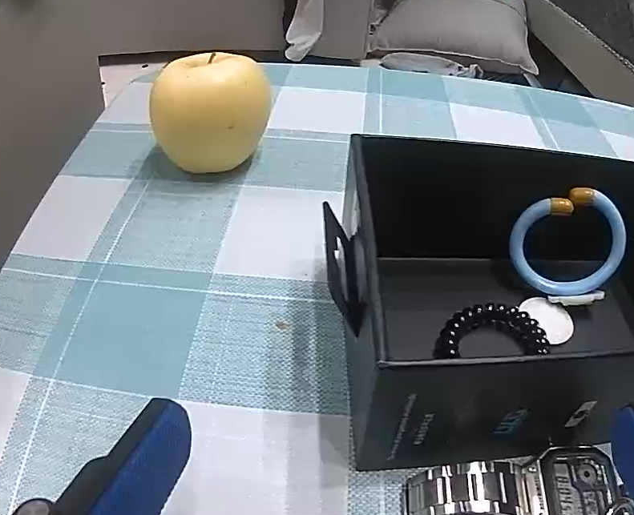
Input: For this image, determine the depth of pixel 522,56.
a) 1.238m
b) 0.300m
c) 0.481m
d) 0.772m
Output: a
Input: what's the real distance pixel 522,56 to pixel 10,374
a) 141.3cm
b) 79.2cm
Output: a
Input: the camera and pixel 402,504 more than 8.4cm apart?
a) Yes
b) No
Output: a
